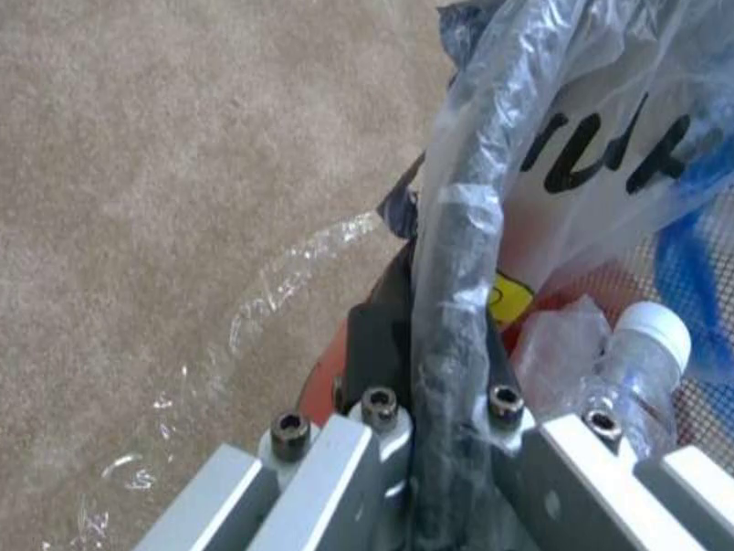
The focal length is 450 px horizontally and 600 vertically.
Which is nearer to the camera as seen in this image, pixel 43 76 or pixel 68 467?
pixel 68 467

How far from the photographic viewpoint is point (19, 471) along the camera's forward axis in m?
0.365

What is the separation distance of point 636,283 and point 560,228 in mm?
75

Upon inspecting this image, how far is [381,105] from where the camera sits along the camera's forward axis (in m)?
0.697

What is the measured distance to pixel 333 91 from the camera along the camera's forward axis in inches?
26.48

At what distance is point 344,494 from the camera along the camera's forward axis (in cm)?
7.7

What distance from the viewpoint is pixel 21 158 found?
1.556 feet

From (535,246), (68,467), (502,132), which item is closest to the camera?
(502,132)

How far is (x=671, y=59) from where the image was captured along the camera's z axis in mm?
132

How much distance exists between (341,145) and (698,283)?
0.496 m

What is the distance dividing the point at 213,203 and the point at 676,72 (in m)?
0.480

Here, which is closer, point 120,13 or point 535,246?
point 535,246

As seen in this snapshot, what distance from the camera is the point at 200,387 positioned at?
1.442 ft

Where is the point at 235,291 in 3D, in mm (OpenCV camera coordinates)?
(-145, 13, 493)

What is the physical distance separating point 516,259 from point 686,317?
3.82 inches

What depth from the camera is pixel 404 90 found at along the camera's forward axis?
73.1 centimetres

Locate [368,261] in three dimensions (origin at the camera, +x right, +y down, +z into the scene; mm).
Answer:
(2, -13, 572)
